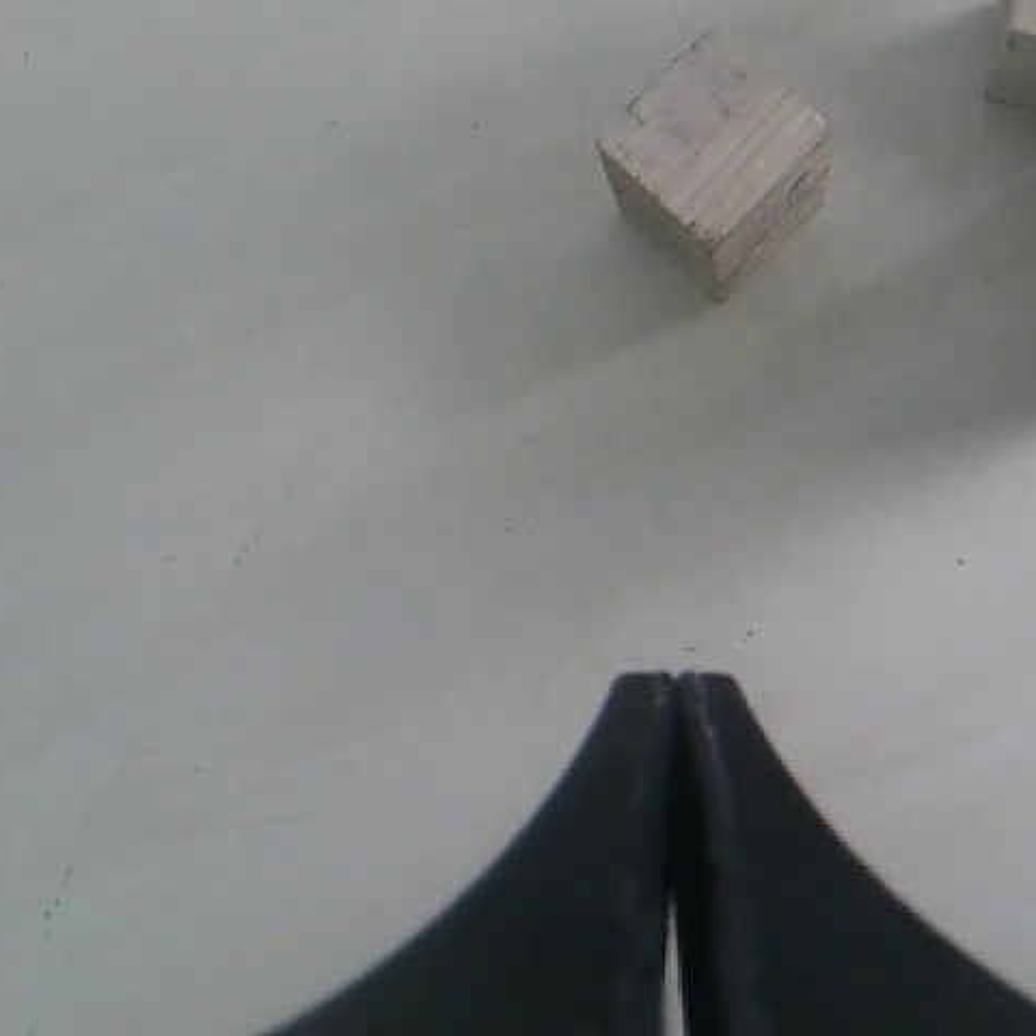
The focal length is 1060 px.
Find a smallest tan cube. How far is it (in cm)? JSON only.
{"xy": [717, 160], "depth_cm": 30.7}
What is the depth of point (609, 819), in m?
0.085
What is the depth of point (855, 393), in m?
0.342
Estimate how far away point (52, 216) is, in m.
0.380
